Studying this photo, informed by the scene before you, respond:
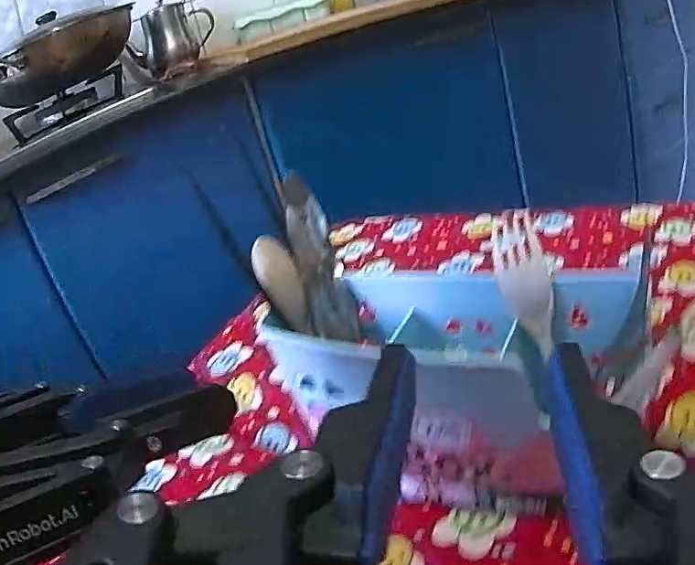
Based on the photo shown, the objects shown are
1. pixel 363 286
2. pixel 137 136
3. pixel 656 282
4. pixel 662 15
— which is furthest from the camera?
pixel 662 15

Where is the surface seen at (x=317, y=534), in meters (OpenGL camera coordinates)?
(-0.006, -0.037, -0.076)

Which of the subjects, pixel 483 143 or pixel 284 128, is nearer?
pixel 284 128

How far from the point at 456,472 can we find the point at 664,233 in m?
0.30

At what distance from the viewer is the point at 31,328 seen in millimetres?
741

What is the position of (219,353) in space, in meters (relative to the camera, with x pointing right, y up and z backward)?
(-0.113, -0.063, -0.484)

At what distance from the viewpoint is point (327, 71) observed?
0.82m

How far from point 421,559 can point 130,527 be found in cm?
22.4

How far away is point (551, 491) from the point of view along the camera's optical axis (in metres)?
0.25

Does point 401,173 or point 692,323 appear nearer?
point 692,323

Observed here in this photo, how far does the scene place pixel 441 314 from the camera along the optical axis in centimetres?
30.0

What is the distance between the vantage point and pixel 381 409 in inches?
4.10

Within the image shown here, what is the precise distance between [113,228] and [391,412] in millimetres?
745

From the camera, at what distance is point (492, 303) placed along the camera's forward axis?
280mm

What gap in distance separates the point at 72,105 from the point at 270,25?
0.48 m

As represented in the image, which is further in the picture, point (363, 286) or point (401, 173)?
point (401, 173)

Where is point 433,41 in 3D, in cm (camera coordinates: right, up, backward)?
(13.4, 40.6, -87.9)

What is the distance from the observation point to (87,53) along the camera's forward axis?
806 mm

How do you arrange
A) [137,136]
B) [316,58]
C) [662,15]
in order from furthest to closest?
[662,15], [316,58], [137,136]

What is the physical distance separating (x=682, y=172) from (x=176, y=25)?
1.36 m

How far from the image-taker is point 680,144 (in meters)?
1.30

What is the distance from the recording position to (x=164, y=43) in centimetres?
106.2
